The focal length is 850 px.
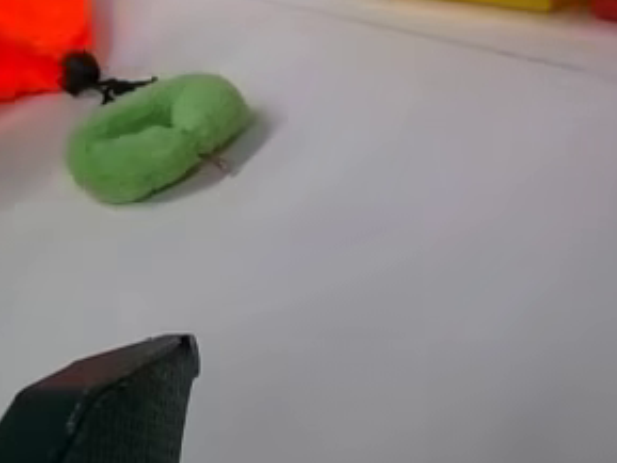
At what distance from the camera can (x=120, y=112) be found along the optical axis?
337mm

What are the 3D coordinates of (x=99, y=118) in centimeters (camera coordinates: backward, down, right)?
(-33.4, -4.2, -7.7)

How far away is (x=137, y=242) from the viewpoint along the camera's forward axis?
0.296 m

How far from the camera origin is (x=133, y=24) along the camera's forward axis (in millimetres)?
484

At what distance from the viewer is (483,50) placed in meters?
0.381

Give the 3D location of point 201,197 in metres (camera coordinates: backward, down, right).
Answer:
(-0.312, -0.012, -0.037)

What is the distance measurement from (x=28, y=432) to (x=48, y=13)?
1.346 feet

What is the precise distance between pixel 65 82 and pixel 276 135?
123 millimetres

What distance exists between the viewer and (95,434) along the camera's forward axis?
7.4 centimetres

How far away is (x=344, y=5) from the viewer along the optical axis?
1.494ft

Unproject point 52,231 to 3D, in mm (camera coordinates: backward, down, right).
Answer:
(-312, 1, -89)

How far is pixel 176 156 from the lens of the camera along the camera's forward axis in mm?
312

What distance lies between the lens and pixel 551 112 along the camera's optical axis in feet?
1.058

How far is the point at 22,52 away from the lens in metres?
0.409

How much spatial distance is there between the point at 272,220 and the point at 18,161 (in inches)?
5.13
